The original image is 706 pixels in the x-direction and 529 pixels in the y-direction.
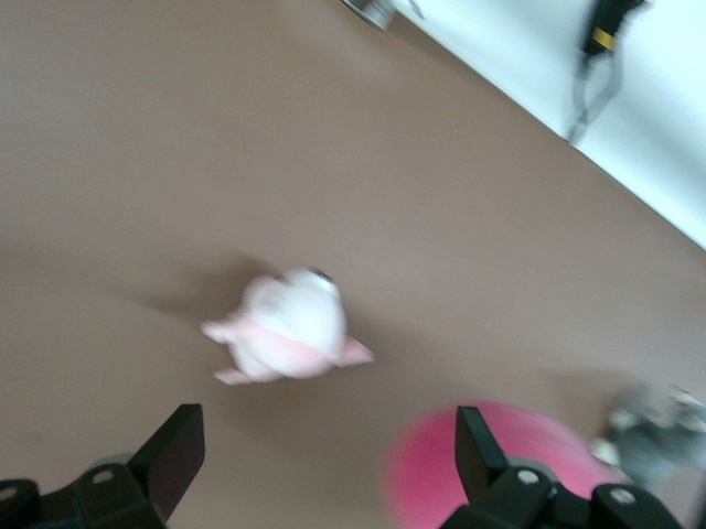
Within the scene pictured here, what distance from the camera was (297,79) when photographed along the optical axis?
538 mm

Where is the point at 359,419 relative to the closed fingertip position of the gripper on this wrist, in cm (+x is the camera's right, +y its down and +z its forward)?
(1.4, 16.1, 47.1)

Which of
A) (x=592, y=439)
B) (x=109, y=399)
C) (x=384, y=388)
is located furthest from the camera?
(x=592, y=439)

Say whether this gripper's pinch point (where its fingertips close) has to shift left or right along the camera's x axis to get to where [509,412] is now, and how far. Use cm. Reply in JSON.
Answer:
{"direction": "right", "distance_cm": 11.0}

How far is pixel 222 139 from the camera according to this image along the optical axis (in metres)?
0.514

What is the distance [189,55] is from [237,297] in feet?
0.953

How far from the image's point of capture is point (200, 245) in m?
0.521

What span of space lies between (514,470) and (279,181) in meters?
0.488

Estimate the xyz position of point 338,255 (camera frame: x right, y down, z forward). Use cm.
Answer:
(-2.5, -1.9, 58.9)

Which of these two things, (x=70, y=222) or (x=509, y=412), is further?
(x=70, y=222)

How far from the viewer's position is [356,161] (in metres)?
0.582

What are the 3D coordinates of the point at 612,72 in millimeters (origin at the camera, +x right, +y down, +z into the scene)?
(383, -295, 632)

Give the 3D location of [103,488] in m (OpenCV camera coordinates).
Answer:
(-0.060, 0.052, 0.100)

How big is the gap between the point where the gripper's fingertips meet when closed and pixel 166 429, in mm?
60

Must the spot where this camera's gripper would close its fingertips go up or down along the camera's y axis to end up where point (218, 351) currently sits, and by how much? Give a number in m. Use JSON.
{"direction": "down", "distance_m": 0.042}

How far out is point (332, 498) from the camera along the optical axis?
63.5 cm

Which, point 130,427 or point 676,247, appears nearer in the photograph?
point 130,427

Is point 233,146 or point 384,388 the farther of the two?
point 384,388

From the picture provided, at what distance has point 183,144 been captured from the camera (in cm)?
49.9

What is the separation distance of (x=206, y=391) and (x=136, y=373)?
8.7 cm

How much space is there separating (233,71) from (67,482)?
0.525m

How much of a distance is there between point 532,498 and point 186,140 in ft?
1.679

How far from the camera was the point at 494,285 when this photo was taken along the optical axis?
69.6 centimetres

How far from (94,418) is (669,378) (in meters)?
1.058

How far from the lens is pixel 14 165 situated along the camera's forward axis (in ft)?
1.454

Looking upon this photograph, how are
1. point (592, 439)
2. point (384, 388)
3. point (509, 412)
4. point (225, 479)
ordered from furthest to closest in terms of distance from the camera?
point (592, 439)
point (384, 388)
point (225, 479)
point (509, 412)

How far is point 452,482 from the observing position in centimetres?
24.1
